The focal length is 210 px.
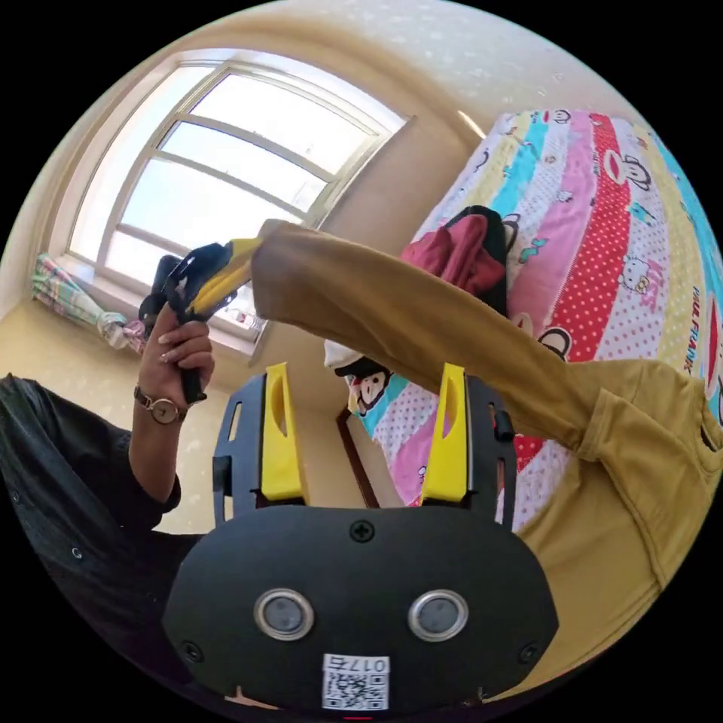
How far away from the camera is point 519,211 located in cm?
32.7

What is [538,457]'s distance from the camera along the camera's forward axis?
22.0 cm

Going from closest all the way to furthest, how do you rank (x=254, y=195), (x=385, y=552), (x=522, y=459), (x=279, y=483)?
(x=385, y=552), (x=279, y=483), (x=522, y=459), (x=254, y=195)

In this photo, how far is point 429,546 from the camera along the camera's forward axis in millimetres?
40

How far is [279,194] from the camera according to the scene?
0.809 m

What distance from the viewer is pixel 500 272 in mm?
290

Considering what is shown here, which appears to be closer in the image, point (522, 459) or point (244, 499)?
point (244, 499)

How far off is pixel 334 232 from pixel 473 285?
0.849 meters

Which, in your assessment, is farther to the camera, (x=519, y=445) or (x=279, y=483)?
(x=519, y=445)

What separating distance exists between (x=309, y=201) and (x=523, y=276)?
1.066 meters

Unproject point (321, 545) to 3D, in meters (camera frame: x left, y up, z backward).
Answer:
(0.010, -0.044, -0.041)

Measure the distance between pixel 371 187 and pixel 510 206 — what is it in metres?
0.700

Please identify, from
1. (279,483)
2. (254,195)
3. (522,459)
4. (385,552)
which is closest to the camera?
(385,552)

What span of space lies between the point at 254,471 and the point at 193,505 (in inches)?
35.76

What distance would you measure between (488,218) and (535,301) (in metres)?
0.186

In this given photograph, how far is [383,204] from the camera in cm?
82.5

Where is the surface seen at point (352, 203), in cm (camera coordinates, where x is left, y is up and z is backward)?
(3.9, 77.2, -80.7)

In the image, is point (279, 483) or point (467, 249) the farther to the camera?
point (467, 249)

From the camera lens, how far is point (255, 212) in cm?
81.6

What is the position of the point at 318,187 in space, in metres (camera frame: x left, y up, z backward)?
(0.222, 0.947, -0.848)

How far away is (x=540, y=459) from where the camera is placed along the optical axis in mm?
216

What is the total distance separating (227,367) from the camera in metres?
1.069
